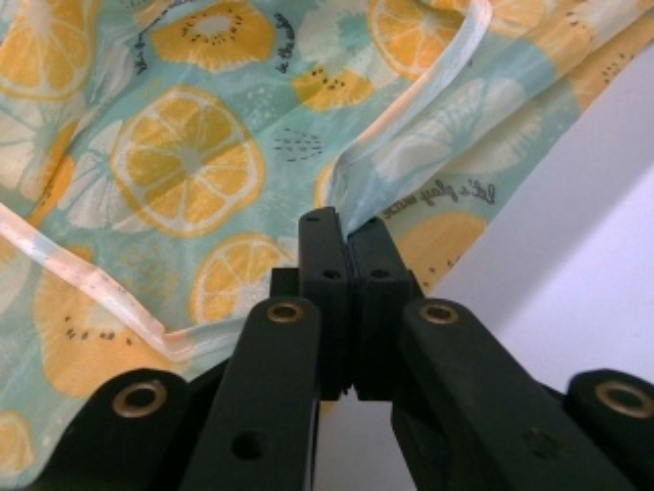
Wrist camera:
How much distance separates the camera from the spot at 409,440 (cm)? 7.9cm
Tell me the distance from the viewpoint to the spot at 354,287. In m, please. 0.088m
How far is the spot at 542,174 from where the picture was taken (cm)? 14.8cm
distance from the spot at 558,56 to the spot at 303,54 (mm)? 91mm
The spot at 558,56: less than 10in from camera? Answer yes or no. yes
